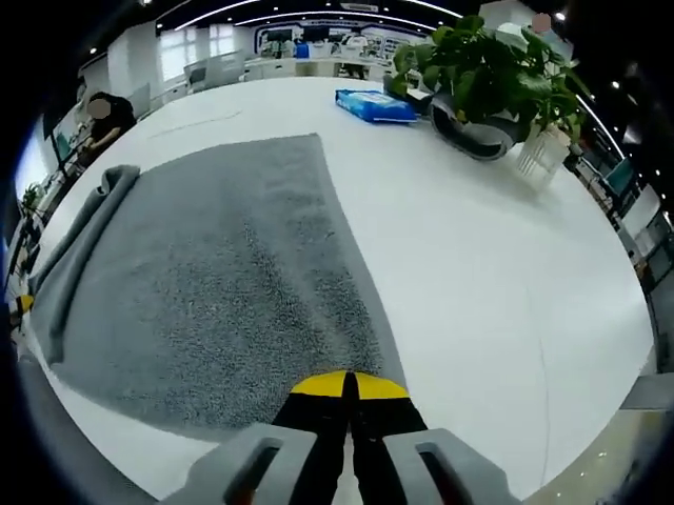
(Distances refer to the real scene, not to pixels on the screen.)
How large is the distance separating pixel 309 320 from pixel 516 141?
41.2cm

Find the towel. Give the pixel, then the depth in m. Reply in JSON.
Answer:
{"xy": [221, 264], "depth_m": 0.147}

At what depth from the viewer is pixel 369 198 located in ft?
0.679

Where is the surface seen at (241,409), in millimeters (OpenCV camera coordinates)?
(-62, 81, 101)

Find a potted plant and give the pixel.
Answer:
[479, 54]

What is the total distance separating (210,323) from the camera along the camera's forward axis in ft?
0.404

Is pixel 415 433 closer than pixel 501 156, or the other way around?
pixel 415 433

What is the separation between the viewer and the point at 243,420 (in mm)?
98

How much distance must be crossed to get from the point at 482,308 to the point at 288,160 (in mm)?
255

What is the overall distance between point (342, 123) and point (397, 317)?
33.7 cm

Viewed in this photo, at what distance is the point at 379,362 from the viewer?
0.387 ft

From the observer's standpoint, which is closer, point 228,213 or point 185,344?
point 185,344

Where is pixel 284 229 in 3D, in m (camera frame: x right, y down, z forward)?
(-0.051, -0.033, 0.171)

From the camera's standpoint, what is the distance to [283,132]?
28.6 cm

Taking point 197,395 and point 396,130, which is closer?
point 197,395

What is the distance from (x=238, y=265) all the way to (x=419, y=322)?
0.134 meters

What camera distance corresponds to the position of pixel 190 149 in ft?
0.837

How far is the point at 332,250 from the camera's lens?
164mm

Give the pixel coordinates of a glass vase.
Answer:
(542,147)

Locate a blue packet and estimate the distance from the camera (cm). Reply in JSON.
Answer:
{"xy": [375, 102], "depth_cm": 32.2}

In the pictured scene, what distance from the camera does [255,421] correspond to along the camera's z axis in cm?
9.9
